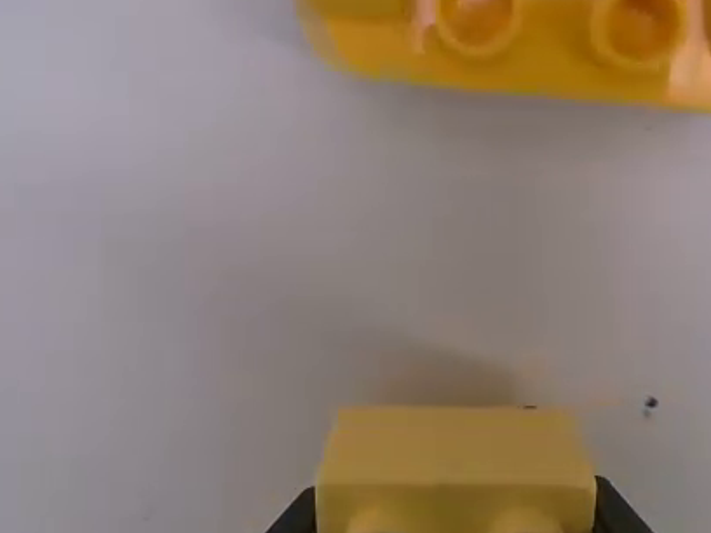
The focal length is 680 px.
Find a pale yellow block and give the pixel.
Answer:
(459, 450)

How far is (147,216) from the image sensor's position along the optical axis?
0.106m

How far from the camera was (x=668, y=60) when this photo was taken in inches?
2.53

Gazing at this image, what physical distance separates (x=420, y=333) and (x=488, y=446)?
2.3 centimetres

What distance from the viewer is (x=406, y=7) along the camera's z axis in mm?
70

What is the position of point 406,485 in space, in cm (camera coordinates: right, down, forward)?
(0.6, 2.5, 7.6)

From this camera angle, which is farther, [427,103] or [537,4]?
[427,103]

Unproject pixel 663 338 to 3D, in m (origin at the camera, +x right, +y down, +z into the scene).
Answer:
(0.044, 0.010, 0.092)

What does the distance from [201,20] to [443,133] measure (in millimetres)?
37

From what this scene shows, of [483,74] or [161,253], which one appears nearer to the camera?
[483,74]

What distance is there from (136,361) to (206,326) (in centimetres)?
1.4

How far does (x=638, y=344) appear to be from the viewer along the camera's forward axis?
93 millimetres

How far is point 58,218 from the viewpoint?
0.109 metres

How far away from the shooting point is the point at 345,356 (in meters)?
0.104

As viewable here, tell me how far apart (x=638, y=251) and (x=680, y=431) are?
0.093 feet

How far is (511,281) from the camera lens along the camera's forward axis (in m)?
0.095

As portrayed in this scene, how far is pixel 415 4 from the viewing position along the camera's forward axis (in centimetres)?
6.9

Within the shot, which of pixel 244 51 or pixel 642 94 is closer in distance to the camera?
pixel 642 94
